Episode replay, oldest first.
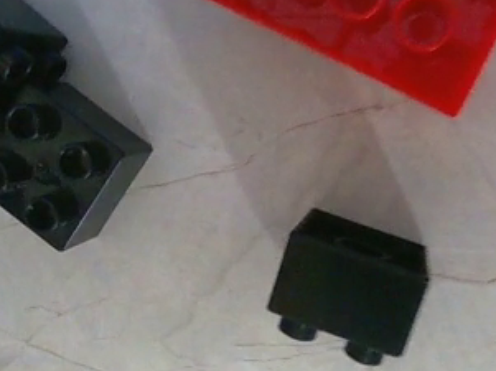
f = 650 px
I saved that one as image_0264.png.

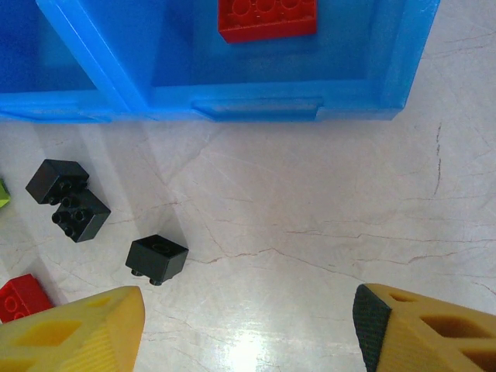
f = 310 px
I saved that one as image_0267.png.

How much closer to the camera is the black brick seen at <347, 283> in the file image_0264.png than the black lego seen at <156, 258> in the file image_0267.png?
7.1 centimetres

